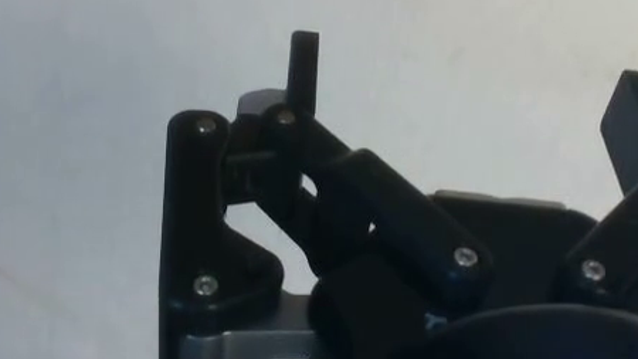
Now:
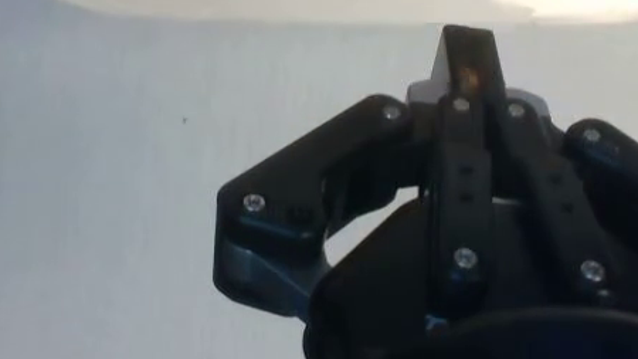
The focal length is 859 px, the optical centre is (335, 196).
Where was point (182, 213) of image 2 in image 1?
[264, 44]
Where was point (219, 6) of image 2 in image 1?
out of view
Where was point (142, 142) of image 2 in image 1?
out of view
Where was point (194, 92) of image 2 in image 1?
out of view
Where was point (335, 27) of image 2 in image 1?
out of view
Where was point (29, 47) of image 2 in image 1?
out of view
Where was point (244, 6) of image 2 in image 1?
out of view
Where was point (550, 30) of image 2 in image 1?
out of view
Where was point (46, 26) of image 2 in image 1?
out of view
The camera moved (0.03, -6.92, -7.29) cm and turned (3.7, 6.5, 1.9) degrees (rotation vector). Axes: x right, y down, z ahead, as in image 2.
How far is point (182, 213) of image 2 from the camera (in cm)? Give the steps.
Same point in image 1: (264, 44)
Lens distortion: small
Corrected for the turn = (264, 44) rotated by (-3.7, -6.5, -1.9) degrees = (161, 103)
Disparity in y = 103 - 213 = -110 px
Pixels from centre = 103 - 196 = -93 px
Depth = (focal length * move down - pixels from centre * move ahead) / disparity = (859 * (-6.92) - (-93) * (-7.29)) / (-110) = (-5944.28 - 677.97) / (-110) = -6622.25 / (-110) = 60.2 cm
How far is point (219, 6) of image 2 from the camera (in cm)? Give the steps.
Same point in image 1: out of view, so can't triangulate
Depth ~ 37.5 cm
